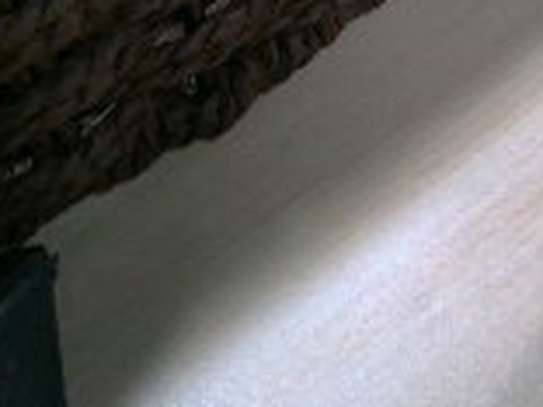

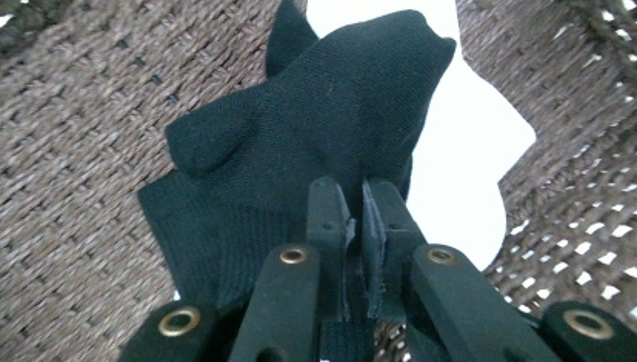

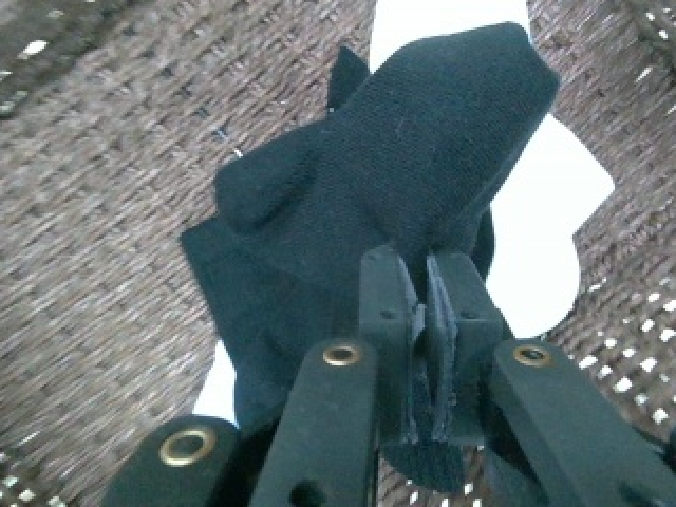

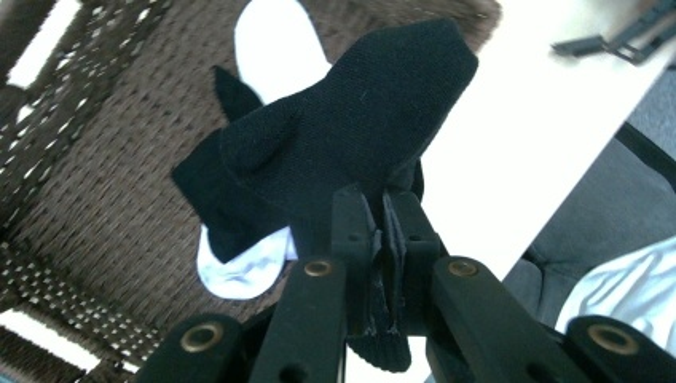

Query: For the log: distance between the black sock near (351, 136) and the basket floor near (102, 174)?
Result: about 0.301 m
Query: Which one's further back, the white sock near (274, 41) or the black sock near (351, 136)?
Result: the white sock
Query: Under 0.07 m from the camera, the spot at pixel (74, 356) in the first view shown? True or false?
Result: false
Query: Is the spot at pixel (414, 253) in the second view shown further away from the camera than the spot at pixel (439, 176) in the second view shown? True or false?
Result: false
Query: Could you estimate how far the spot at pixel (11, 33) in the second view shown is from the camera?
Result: about 0.164 m
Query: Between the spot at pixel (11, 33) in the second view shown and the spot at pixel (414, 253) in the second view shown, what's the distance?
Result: about 0.215 m
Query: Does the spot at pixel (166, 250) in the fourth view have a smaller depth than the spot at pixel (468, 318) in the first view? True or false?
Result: false
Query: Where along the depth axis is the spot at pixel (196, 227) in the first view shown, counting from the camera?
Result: about 0.108 m
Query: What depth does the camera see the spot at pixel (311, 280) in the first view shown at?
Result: about 0.103 m
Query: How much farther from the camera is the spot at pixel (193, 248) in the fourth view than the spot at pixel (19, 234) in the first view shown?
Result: 0.245 m
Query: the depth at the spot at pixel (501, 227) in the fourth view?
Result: about 0.357 m
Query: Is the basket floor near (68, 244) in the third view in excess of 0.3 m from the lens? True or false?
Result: false
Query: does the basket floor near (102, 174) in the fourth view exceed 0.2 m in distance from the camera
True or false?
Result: true
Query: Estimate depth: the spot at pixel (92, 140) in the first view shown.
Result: about 0.103 m
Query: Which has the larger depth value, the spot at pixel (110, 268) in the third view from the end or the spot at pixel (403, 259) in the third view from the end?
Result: the spot at pixel (110, 268) in the third view from the end
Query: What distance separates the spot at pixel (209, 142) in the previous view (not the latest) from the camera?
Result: about 0.225 m
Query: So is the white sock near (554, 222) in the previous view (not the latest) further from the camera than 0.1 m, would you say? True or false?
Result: true
